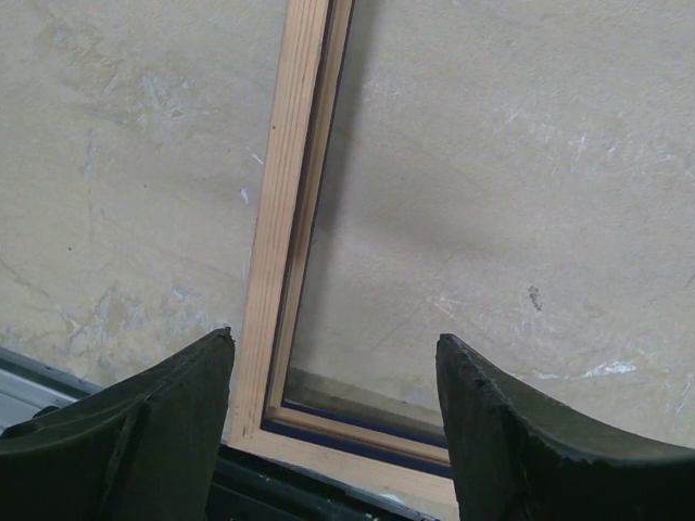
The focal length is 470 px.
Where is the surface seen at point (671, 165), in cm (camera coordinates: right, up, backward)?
(13.3, 3.9, -18.7)

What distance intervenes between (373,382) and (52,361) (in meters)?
0.20

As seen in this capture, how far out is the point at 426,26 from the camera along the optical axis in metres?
0.19

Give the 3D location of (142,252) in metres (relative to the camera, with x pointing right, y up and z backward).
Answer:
(-0.110, 0.004, -0.254)

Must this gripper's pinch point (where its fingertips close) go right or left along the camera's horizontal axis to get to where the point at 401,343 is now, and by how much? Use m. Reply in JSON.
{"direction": "right", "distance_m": 0.031}

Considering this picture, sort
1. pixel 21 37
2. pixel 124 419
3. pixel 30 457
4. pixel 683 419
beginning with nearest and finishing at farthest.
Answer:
pixel 30 457
pixel 124 419
pixel 683 419
pixel 21 37

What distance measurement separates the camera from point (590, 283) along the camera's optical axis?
20.6cm

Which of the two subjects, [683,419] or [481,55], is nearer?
[481,55]

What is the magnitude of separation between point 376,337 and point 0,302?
23.1cm

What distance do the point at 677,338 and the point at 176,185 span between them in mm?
249

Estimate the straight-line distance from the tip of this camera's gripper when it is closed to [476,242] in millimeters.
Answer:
96

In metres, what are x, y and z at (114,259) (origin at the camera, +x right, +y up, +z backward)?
(-0.128, 0.000, -0.259)

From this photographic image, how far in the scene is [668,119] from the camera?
183mm

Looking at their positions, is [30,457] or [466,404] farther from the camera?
[466,404]

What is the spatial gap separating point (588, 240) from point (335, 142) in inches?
4.77

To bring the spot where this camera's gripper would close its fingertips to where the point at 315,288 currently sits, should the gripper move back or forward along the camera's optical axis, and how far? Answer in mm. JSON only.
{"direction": "forward", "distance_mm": 88}

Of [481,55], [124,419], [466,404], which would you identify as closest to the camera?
[124,419]

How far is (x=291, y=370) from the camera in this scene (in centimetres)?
25.2

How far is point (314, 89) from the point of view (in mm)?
198

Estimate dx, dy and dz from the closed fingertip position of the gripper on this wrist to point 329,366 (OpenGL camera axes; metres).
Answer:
(-0.005, -0.030, -0.098)

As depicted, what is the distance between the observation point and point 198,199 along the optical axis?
23.8 centimetres

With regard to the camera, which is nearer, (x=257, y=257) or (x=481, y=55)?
(x=481, y=55)

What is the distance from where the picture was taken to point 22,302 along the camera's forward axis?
0.925 feet

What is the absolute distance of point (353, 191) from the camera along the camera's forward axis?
8.63 inches

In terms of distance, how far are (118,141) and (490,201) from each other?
0.611 feet

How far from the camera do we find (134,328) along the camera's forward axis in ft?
0.88

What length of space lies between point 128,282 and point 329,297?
0.12 meters
